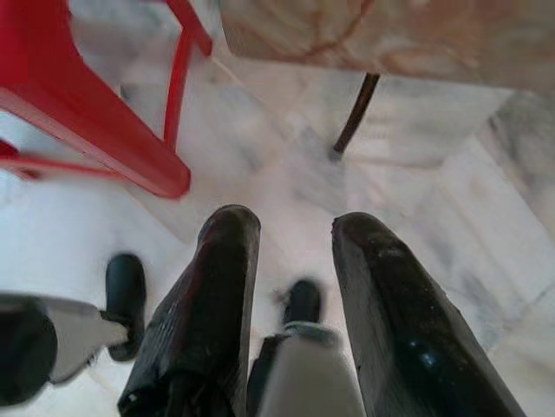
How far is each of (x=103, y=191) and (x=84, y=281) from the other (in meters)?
0.17

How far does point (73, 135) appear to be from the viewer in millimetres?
386

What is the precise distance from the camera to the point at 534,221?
71.6cm

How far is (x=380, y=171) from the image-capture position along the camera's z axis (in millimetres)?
705

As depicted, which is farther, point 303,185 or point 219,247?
point 303,185

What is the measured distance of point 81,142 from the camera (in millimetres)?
405

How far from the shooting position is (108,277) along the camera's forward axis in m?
0.64

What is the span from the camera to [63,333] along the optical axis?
1.296 ft

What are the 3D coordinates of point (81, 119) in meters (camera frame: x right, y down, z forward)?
(-0.207, -0.089, 0.371)

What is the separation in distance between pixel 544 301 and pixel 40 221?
100.5 cm

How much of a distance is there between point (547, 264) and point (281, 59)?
67.9cm

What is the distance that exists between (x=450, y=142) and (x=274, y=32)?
0.48m

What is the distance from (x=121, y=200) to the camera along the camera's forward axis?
670mm

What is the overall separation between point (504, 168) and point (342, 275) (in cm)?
78.3

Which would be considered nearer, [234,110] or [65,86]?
[65,86]

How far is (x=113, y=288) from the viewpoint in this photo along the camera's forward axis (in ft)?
2.04

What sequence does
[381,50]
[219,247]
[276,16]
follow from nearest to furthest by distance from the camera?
[219,247] < [276,16] < [381,50]

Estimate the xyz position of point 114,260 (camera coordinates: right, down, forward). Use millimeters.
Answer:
(-302, 105, 653)

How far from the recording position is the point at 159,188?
636 millimetres

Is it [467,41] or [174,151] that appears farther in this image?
[174,151]

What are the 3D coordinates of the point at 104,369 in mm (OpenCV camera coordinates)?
(-317, 308, 648)

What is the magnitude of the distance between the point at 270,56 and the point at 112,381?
62.9cm

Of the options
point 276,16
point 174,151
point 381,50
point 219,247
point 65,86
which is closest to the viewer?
point 219,247
